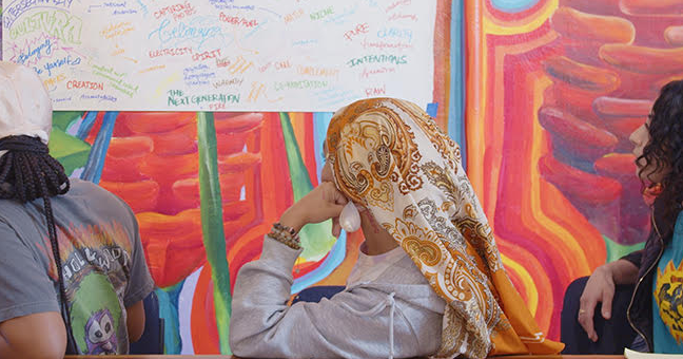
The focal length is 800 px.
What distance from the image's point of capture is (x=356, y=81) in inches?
135

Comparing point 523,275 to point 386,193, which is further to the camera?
point 523,275

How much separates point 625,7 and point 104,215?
8.12 feet

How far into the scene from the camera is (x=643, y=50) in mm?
3543

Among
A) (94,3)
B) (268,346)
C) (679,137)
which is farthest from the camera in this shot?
(94,3)

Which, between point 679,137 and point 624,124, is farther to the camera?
point 624,124

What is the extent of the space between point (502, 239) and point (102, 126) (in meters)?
1.77

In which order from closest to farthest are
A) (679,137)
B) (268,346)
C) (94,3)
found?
1. (268,346)
2. (679,137)
3. (94,3)

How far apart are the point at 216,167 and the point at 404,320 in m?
1.90

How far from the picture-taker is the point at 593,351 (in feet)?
8.33

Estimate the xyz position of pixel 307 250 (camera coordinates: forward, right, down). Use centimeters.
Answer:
(344, -15, 30)

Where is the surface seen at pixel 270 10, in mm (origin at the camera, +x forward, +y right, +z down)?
(3353, -300, -714)

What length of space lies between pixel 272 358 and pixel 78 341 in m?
0.53

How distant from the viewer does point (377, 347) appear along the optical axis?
5.34 ft

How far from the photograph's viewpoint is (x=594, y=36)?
3.52 m

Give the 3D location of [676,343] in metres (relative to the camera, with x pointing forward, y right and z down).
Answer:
(2.39, 0.92, 0.45)

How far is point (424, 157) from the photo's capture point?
66.9 inches

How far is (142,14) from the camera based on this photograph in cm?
329

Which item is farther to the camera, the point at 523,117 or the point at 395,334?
the point at 523,117

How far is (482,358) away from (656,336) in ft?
3.23

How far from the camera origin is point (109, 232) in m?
2.02

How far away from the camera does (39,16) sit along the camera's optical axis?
323 centimetres

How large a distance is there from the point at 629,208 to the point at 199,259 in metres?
1.84
